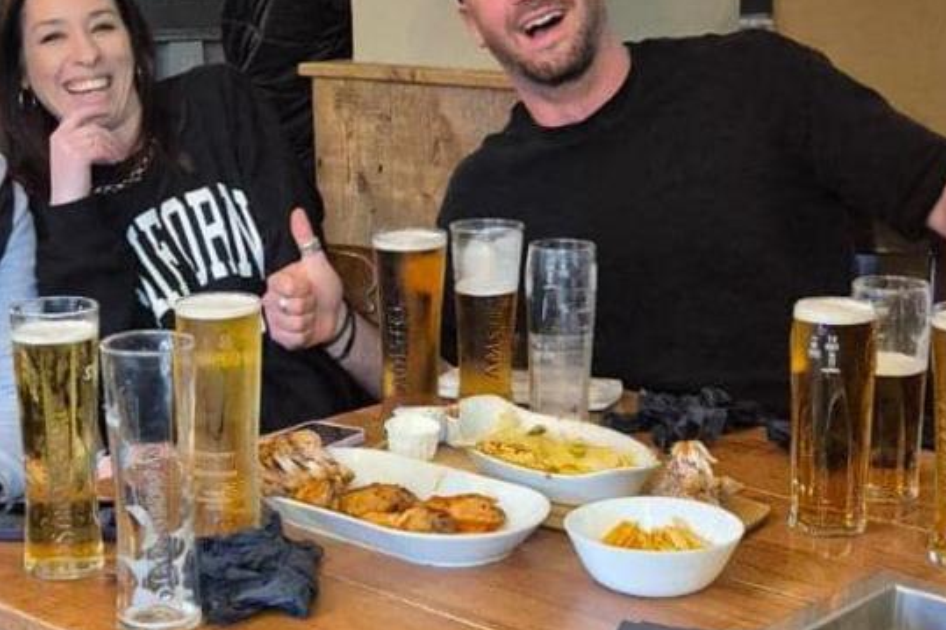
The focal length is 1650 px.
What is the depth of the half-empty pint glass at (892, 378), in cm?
151.0
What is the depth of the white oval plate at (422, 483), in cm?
147.8
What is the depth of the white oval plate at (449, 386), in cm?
190.0
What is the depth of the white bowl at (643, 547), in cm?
132.5
